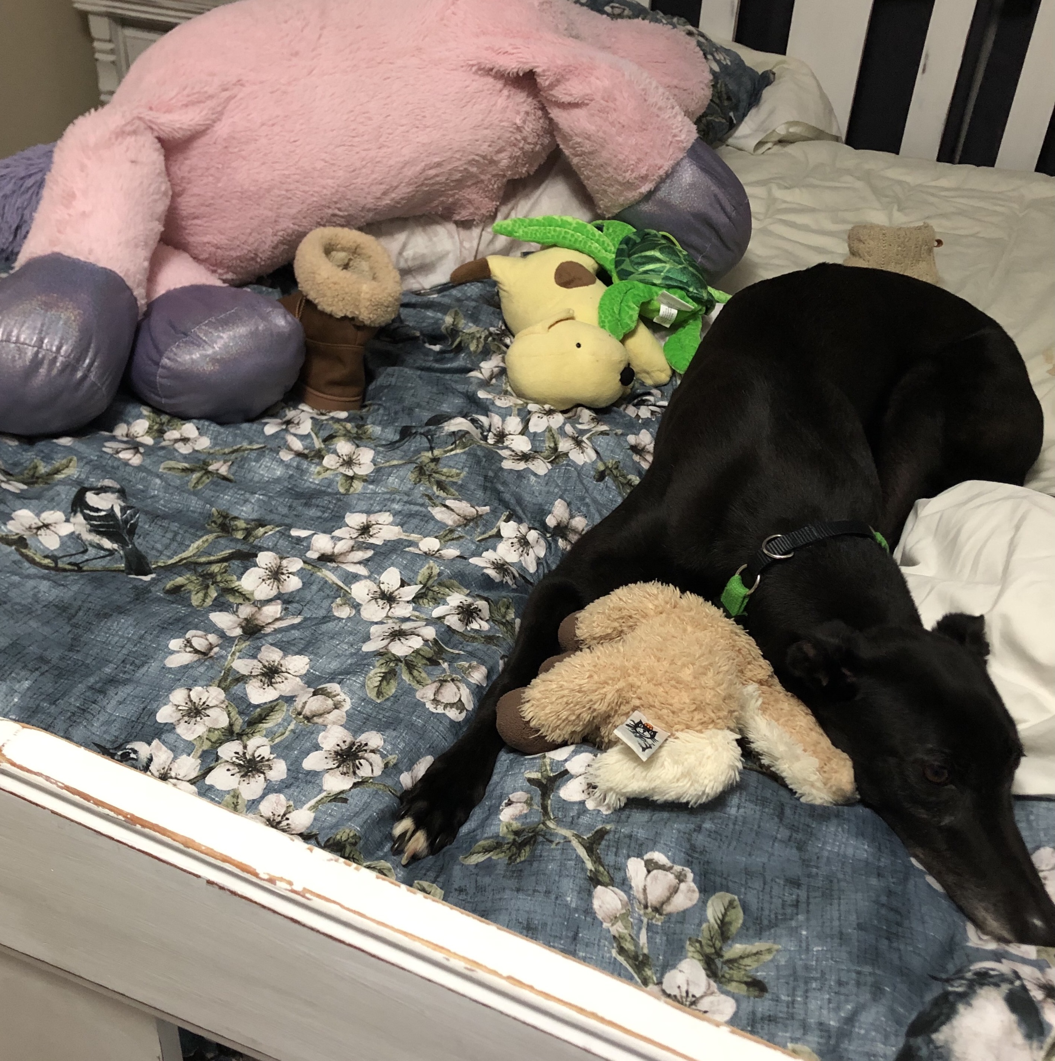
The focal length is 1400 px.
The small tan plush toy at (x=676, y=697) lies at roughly 112 cm from the camera.
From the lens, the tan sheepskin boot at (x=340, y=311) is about 151 cm away.
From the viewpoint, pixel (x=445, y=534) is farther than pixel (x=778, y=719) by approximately 18 cm.
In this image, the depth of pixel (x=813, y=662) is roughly 120 cm.
